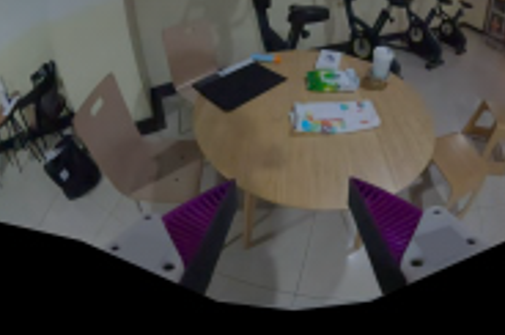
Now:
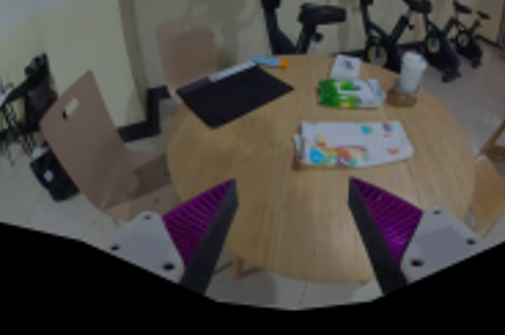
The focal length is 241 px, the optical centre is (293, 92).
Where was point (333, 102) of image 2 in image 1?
[318, 88]
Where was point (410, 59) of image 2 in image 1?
[379, 51]
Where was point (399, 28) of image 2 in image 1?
[380, 22]
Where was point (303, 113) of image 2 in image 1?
[295, 97]
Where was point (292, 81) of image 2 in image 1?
[285, 72]
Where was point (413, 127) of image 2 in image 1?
[382, 105]
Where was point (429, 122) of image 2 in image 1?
[397, 101]
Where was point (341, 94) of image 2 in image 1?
[324, 81]
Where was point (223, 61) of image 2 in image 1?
[219, 58]
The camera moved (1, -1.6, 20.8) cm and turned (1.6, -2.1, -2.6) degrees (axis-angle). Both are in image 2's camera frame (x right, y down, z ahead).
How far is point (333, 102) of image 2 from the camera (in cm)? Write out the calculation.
In image 1: (318, 88)
Lens distortion: small
With the camera's turn undone = (318, 88) rotated by (-1.6, 2.1, 2.6) degrees = (327, 96)
Shift in x = 327 - 333 = -6 px, too small to triangulate
Depth ~ 72.9 cm
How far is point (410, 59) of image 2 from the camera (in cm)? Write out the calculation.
In image 1: (379, 51)
Lens distortion: too large to triangulate
Depth ~ 72.3 cm
